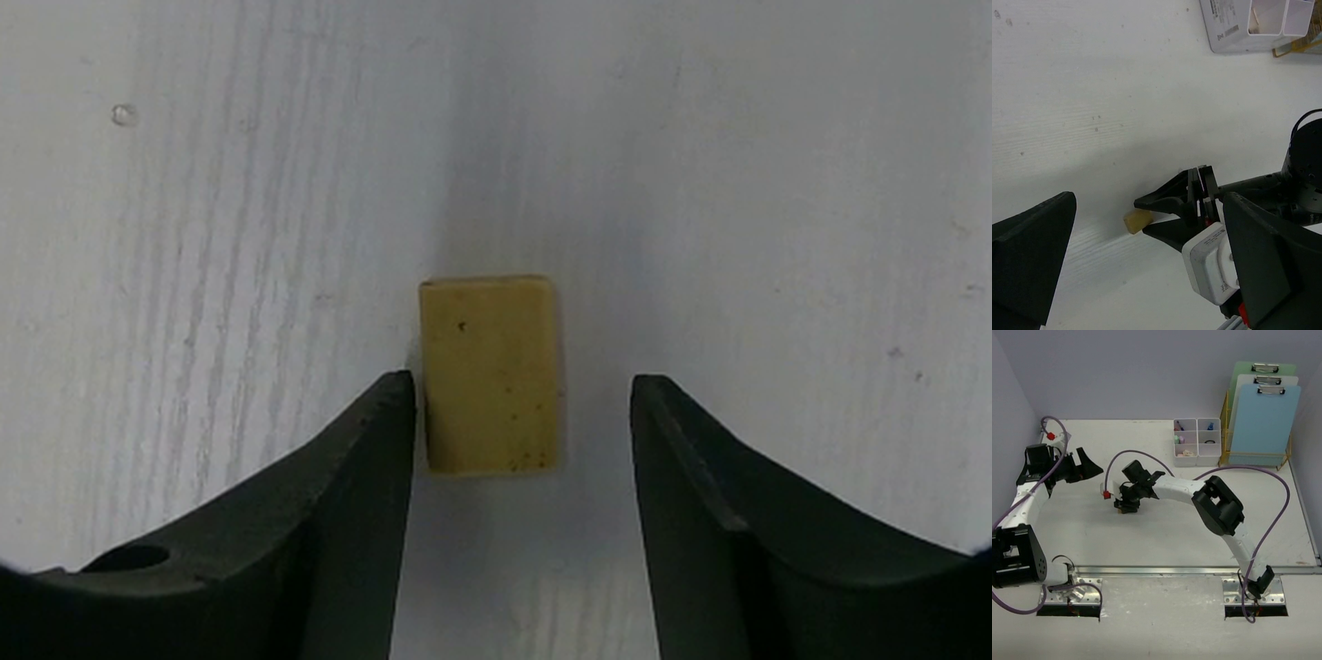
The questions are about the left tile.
Query: The small tan block located at column 495, row 370: how wide (metres)? Just the number.
Result: 0.022
Query: What length does the small tan block located at column 495, row 370 have (metres)? Just the number.
Result: 0.033
Query: camera to the small tan block located at column 495, row 370 distance pls
Measure in metres. Just the number.
Result: 0.143
